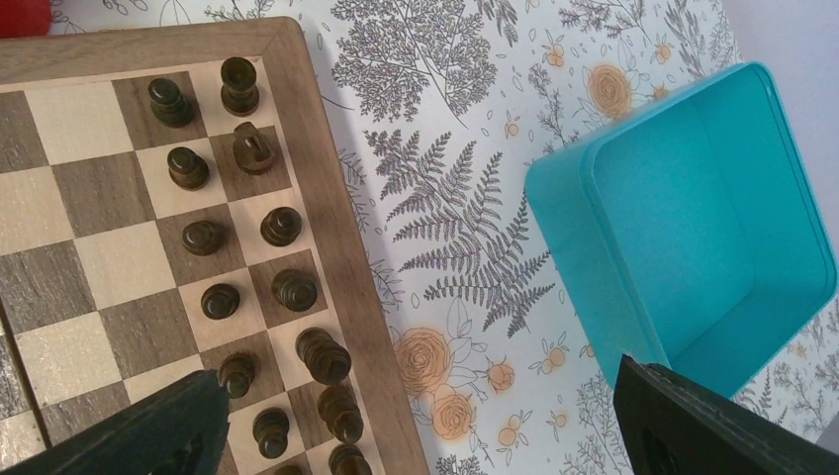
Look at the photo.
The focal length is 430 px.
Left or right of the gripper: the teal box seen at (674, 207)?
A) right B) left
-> A
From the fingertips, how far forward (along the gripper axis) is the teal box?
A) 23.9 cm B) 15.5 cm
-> A
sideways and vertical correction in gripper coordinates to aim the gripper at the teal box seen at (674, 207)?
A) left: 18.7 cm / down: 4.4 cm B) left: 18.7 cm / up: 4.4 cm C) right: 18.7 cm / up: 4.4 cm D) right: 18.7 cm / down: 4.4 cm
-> D
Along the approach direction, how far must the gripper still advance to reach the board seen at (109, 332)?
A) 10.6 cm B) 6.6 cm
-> B
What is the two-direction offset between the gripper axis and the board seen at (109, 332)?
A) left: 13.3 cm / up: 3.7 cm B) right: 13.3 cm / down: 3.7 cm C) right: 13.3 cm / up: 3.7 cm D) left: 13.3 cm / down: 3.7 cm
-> D
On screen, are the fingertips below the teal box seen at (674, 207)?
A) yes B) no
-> A
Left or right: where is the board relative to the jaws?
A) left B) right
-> A
